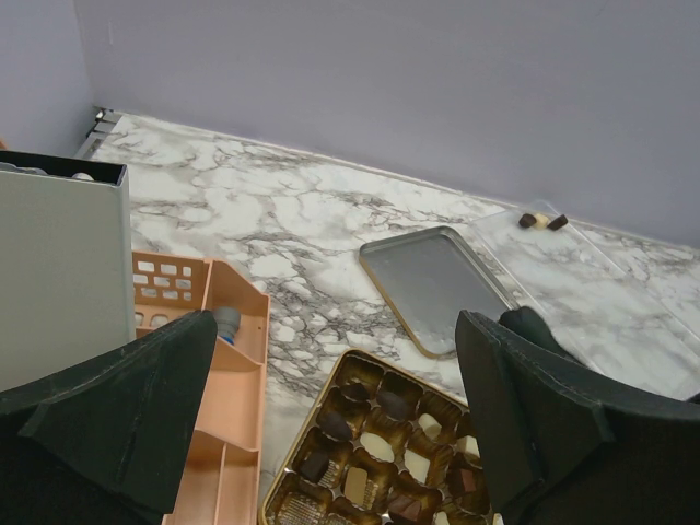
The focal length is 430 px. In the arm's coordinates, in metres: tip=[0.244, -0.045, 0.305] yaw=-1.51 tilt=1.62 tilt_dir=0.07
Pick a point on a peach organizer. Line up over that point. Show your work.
Peach organizer: at (173, 284)
Spot straight below the gripper: (257, 503)
Error right in the picture ≈ -0.112 m
Error up in the picture ≈ 0.196 m
Picture right, in the arm's axes = (cos(yaw), sin(yaw)) = (cos(-1.51), sin(-1.51)) = (0.061, -0.998)
Picture up, in the arm's axes = (-sin(yaw), cos(yaw)) = (0.998, 0.061)
Move = error right · picture right + error up · picture up = -0.112 · (0.061, -0.998) + 0.196 · (0.998, 0.061) = (0.189, 0.124) m
Goal = tip + move = (0.244, -0.045) + (0.189, 0.124) = (0.433, 0.079) m
Distance to move = √(0.189² + 0.124²) = 0.226 m
Already lined up (within 0.02 m)? 0.226 ≥ 0.02, so no
